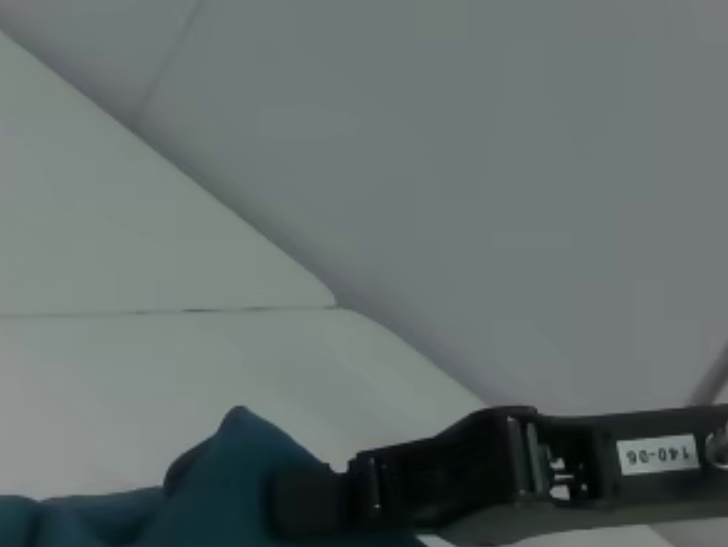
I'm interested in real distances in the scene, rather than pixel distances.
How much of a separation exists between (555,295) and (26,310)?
345mm

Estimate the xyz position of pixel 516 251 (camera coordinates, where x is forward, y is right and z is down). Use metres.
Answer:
(0.860, 0.085, -0.013)

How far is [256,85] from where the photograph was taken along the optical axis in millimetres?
927

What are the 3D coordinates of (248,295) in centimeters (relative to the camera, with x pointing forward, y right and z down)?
(79.1, -6.0, 1.2)

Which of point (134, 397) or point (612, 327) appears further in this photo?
point (612, 327)

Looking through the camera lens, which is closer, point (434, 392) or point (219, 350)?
point (219, 350)

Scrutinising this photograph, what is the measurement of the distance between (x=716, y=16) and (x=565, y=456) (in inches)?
17.19

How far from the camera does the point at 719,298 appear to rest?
0.82 m

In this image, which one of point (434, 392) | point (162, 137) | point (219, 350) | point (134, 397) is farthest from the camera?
point (162, 137)

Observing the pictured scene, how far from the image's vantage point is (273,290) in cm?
82.1

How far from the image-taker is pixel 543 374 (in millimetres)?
856

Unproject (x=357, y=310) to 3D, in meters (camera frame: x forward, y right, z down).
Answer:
(0.902, -0.004, 0.022)

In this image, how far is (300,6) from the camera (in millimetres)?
911

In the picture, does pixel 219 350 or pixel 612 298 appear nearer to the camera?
pixel 219 350

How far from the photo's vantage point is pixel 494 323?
0.87 meters

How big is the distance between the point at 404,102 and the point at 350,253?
0.10 meters

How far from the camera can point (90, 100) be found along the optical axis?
0.97 metres

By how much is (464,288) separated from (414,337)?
0.138 ft

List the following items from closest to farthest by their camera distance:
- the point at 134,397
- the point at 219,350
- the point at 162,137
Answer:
the point at 134,397
the point at 219,350
the point at 162,137

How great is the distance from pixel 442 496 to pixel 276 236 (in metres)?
0.50

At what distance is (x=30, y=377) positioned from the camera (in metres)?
0.55

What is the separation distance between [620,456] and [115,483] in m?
0.18

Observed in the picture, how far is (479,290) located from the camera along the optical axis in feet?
2.85
